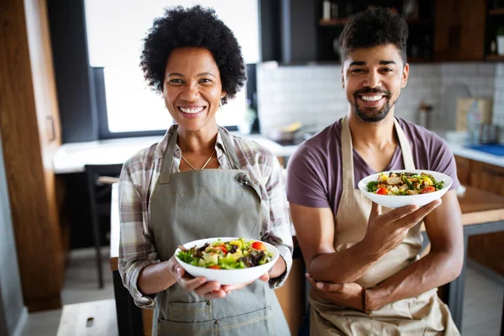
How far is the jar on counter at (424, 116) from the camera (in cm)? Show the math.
Opposite edges: (426, 102), (422, 126)
Physical size ~ 24.1 cm
Size in the image = sqrt((426 - 422)**2 + (126 - 102)**2) = 24 px
Focal length ~ 470 px
Distance from the camera = focal length * physical size / size in the image = 470 * 24.1 / 24 = 472.0 cm
